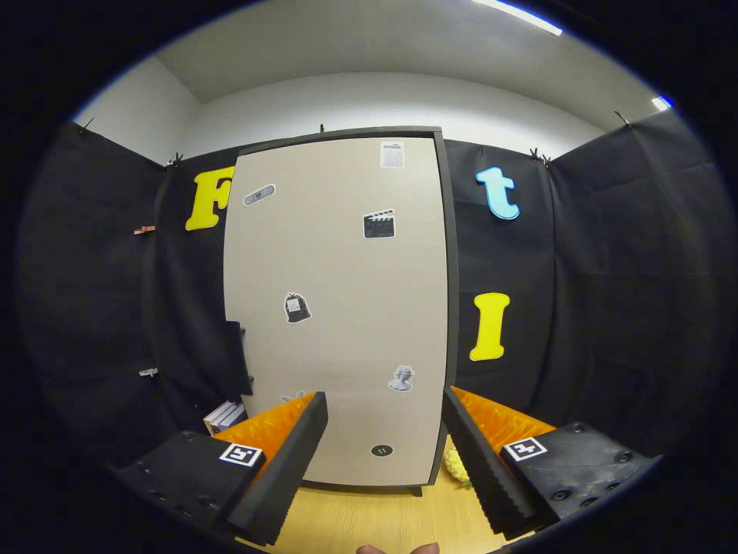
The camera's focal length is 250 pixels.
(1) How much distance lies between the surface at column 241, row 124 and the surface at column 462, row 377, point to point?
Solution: 1.833 m
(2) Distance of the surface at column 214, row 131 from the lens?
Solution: 1.037 m
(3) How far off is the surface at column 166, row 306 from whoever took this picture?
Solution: 0.846 m
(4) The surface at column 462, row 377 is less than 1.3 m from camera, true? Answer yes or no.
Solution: Yes
